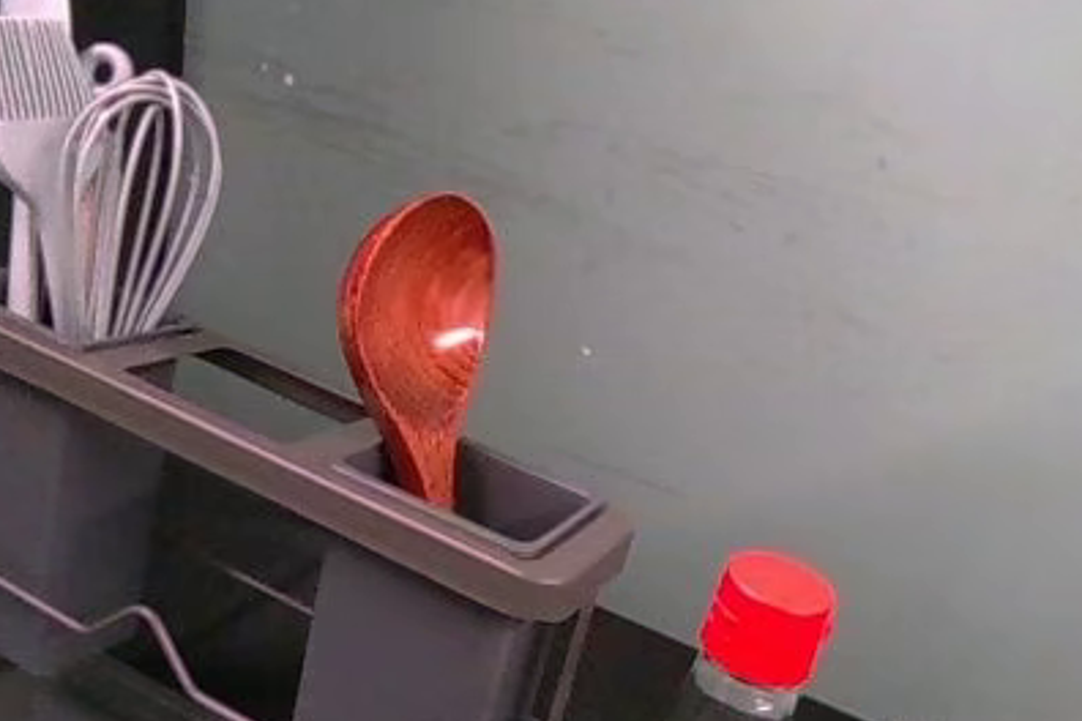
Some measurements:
Before I do anything, I need to know how wide the red cap located at (771, 618) is. Report lengths in cm.
Answer:
~2.9 centimetres
How far away from the viewer does the red cap located at (771, 618) sit? Report lengths in cm.
Answer:
~26.0 centimetres
